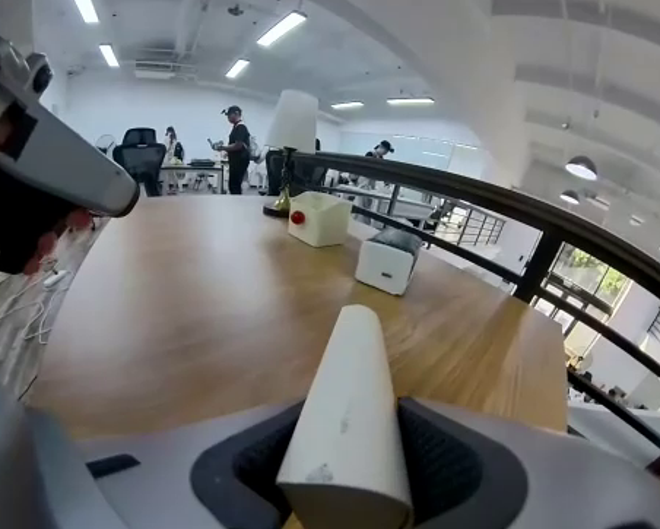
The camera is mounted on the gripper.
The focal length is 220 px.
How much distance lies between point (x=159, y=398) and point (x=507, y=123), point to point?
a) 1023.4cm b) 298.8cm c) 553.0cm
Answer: c
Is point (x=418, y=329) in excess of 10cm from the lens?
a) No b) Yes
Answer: b
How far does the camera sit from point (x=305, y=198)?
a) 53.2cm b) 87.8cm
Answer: a
